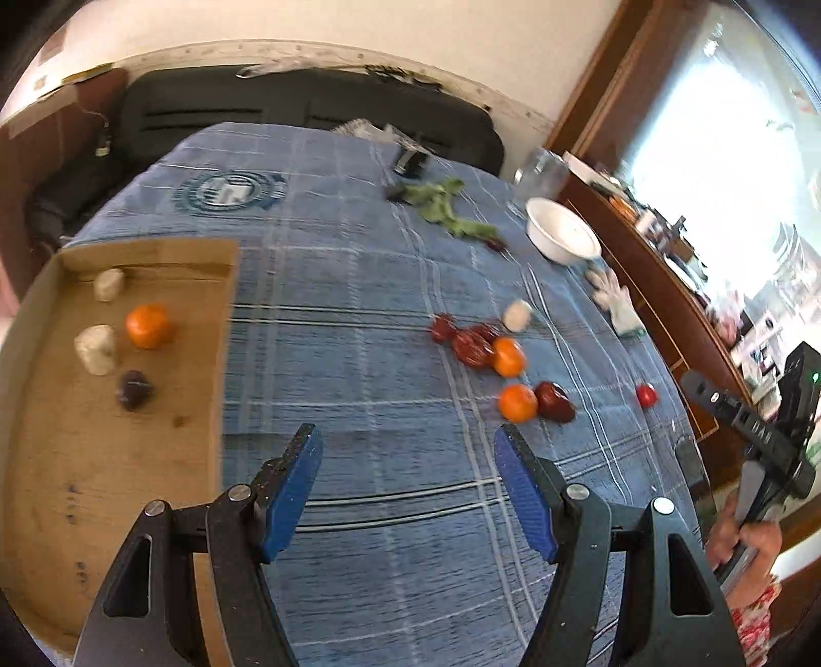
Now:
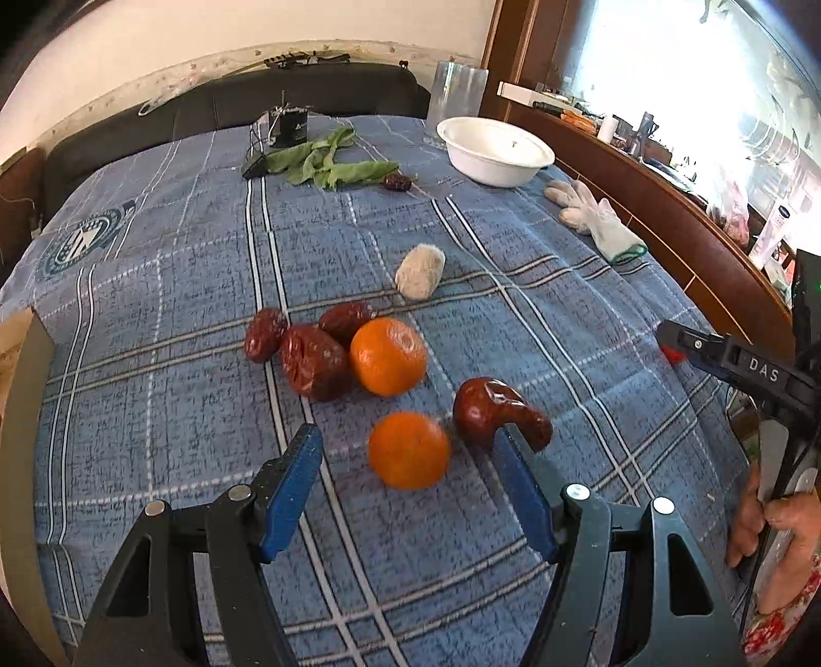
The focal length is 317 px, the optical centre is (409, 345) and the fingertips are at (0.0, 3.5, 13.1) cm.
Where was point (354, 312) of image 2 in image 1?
[489, 330]
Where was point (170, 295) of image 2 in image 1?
[364, 280]
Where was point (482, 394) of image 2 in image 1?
[550, 389]
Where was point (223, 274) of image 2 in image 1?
[403, 279]
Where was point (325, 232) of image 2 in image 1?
[463, 272]
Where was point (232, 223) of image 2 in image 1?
[398, 241]
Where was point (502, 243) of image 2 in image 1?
[557, 308]
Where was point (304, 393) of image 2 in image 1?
[472, 365]
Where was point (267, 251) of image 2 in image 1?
[430, 273]
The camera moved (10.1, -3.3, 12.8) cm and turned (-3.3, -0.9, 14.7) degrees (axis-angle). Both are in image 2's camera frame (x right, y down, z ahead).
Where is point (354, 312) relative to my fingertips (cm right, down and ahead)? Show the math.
In image 1: (489, 330)
Lens distortion: small
With the camera's turn undone = (489, 330) rotated by (3.3, 0.9, -14.7) degrees = (486, 291)
Shift in x = 486 − 354 = 132 px
Pixels from centre = 486 − 409 = 77 px
Depth = (focal length × move right − pixels from centre × move ahead) / shift = (317 × 10.1 − 77 × 12.8) / 132 = (3201.7 − 985.6) / 132 = 2216.1 / 132 = 16.8 cm
Right of the camera = (x − centre x) × depth / focal length = (354 − 409) × 16.8 / 317 = -2.9 cm
Down from the camera = (y − centre y) × depth / focal length = (312 − 345) × 16.8 / 317 = -1.7 cm
Offset = (right, down, depth) − fingertips = (-2.9, -1.7, 16.8) − (0.0, 3.5, 13.1) = (-2.9, -5.2, 3.7) cm
Between the fingers? no
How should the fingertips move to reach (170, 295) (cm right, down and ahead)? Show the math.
In image 1: (364, 280)
Lens distortion: too large to triangulate
Depth by eye ≈ 16.4 cm
Right of the camera ≈ -15.9 cm
Down from the camera ≈ -3.3 cm
Offset = (right, down, depth) − fingertips = (-15.9, -3.3, 16.4) − (0.0, 3.5, 13.1) = (-15.9, -6.8, 3.3) cm
Between the fingers? no
